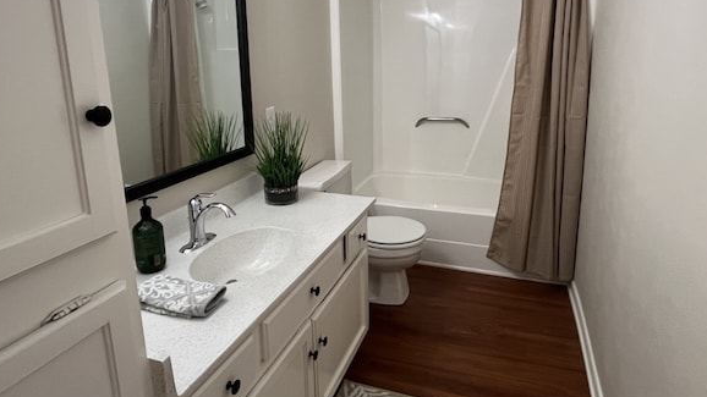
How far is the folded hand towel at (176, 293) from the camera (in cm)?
112.5
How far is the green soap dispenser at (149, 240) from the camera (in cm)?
130.2
